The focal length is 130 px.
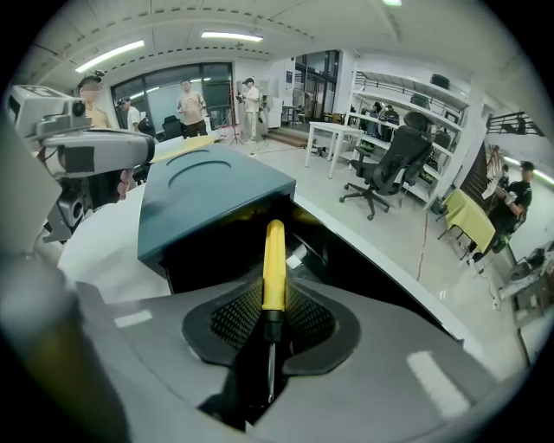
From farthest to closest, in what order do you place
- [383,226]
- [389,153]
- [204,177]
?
[383,226]
[389,153]
[204,177]

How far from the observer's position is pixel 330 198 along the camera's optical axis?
5.199 ft

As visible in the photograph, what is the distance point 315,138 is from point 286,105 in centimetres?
259.2

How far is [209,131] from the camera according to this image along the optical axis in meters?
3.494

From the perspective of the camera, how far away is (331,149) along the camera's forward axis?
2.413 meters

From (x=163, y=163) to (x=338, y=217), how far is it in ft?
4.823

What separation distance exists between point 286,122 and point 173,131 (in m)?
4.179

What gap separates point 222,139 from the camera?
384.7 cm

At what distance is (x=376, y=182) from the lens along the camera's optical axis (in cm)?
107.5

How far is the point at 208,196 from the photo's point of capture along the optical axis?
117mm

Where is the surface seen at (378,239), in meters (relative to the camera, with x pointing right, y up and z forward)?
(1.071, -0.224, 1.132)

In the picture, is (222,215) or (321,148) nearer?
(222,215)

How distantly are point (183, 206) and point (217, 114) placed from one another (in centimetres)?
547.7

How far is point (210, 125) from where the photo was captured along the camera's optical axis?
3.758m

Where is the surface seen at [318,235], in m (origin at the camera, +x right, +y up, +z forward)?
(0.045, -0.018, 0.128)

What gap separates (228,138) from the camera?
154.53 inches

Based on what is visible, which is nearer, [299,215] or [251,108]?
[299,215]

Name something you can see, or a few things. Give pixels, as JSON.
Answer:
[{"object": "screwdriver", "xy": [274, 260]}]
